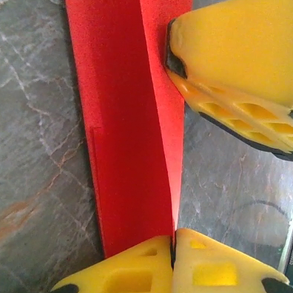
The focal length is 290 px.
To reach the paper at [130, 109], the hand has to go left.
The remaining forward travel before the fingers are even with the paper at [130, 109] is 1.4 cm.
